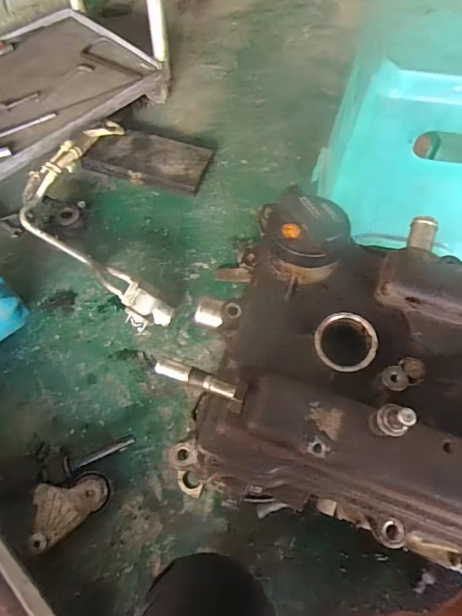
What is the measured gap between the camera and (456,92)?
1.967 feet

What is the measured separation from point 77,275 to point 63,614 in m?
0.623

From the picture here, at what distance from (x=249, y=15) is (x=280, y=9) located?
0.148 metres

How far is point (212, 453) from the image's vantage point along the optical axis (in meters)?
0.272

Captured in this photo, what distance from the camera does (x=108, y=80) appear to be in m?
1.085

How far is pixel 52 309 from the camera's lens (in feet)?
3.022

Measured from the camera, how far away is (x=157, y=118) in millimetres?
1206

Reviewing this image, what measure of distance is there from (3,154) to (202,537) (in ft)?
2.918

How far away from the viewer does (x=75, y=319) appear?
91.7 centimetres

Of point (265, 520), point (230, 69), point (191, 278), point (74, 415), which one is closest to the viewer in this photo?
point (265, 520)

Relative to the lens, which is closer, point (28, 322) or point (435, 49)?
point (435, 49)

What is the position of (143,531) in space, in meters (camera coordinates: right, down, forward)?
(-0.144, 0.366, 0.716)

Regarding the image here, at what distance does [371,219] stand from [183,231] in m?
0.442

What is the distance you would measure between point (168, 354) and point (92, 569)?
15.01 inches

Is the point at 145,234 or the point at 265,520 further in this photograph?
the point at 145,234

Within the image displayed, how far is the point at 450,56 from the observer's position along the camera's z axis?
0.607 m

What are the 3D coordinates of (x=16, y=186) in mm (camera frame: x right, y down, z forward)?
(-551, -313, 1100)

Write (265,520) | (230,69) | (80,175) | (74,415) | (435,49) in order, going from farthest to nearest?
(230,69) > (80,175) > (74,415) > (265,520) > (435,49)

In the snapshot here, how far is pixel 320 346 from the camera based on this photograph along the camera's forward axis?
259mm

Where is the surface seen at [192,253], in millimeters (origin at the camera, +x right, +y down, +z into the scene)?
(-89, -127, 997)

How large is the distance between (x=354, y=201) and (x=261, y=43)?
0.868 metres

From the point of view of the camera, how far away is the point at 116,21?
5.026 feet

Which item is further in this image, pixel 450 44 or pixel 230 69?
pixel 230 69
